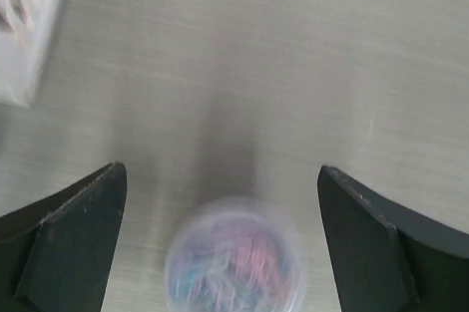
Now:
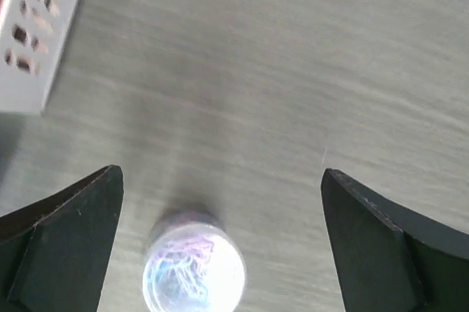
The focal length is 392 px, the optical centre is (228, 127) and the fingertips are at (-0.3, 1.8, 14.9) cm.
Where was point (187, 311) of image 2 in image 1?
out of view
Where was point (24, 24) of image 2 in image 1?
out of view
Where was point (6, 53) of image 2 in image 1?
out of view
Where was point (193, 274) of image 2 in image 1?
[231, 282]
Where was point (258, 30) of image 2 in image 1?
out of view
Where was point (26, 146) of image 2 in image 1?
[11, 144]
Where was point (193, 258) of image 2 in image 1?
[228, 260]
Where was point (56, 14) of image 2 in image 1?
out of view
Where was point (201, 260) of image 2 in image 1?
[239, 262]
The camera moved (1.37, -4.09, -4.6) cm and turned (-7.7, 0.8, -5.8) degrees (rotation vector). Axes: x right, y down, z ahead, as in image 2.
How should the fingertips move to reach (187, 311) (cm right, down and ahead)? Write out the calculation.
Same point in image 1: out of view, so can't triangulate
Estimated depth ≈ 21.2 cm
Right of the camera = (x - centre x) × depth / focal length = (187 - 228) × 21.2 / 392 = -2.2 cm
Down from the camera = (y - centre y) × depth / focal length = (311 - 127) × 21.2 / 392 = 10.0 cm
From the fingertips = (right, down, depth) - fingertips = (-2.2, 10.0, 21.2) - (-0.3, 1.8, 14.9) = (-1.9, 8.2, 6.3) cm
Would the fingertips close on that exact spot? no
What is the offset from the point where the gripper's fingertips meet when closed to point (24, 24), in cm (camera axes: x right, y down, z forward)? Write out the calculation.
Same point in image 1: out of view, so can't triangulate
Estimated depth ≈ 18.6 cm
Right of the camera = (x - centre x) × depth / focal length = (24 - 228) × 18.6 / 392 = -9.7 cm
Down from the camera = (y - centre y) × depth / focal length = (24 - 127) × 18.6 / 392 = -4.9 cm
From the fingertips = (right, down, depth) - fingertips = (-9.7, -4.9, 18.6) - (-0.3, 1.8, 14.9) = (-9.4, -6.7, 3.7) cm
Would the fingertips close on that exact spot? no
